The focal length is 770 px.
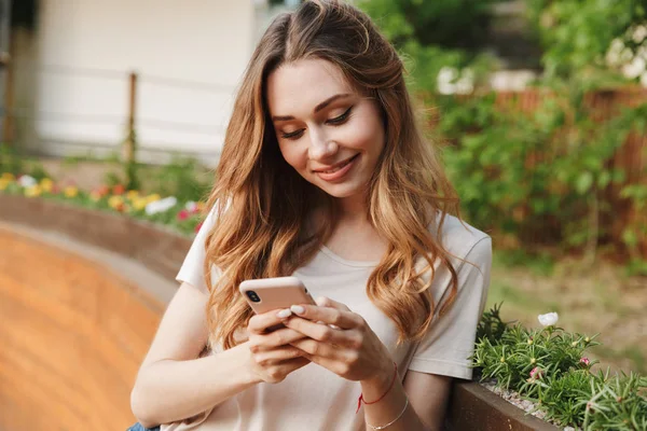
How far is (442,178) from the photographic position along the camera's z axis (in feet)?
6.25

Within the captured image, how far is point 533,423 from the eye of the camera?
54.6 inches

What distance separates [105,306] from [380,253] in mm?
2123

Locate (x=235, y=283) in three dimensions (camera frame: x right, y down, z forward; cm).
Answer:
(-21, 16, 179)

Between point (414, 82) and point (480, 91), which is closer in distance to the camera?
point (414, 82)

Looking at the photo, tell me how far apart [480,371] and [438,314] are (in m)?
0.16

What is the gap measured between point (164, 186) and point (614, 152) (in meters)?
3.76

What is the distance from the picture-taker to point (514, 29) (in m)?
12.6

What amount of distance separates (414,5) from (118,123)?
421 cm

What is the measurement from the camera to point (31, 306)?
4.37 meters

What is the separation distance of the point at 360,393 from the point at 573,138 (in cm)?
548

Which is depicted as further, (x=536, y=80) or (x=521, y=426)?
(x=536, y=80)

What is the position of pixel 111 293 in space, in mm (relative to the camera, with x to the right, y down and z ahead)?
(-968, 357, 3500)

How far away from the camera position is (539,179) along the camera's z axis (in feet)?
22.6

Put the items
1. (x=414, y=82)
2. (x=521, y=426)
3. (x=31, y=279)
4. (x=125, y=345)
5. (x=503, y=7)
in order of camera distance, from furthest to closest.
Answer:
1. (x=503, y=7)
2. (x=31, y=279)
3. (x=125, y=345)
4. (x=414, y=82)
5. (x=521, y=426)

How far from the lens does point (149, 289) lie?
3.15m

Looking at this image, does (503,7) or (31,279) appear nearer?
(31,279)

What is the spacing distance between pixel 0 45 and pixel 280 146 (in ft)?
30.9

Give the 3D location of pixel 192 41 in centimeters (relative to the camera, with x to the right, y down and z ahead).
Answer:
(-147, -195, 858)

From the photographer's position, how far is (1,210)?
5109 millimetres

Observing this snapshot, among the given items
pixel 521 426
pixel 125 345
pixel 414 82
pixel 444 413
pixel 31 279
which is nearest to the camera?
pixel 521 426

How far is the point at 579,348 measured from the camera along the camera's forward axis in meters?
1.57

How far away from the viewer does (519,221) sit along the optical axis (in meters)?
7.15
